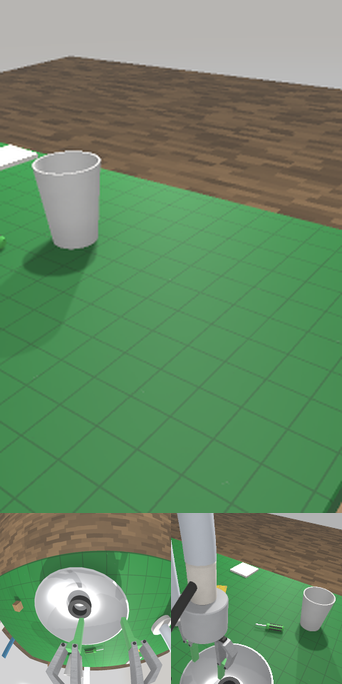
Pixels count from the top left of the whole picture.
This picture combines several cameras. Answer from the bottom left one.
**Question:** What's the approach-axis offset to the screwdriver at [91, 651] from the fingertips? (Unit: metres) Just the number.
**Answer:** 0.045

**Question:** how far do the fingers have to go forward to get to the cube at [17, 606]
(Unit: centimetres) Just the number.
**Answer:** 4.1

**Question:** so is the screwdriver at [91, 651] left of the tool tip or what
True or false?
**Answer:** true

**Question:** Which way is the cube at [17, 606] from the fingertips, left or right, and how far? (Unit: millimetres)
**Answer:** left 246

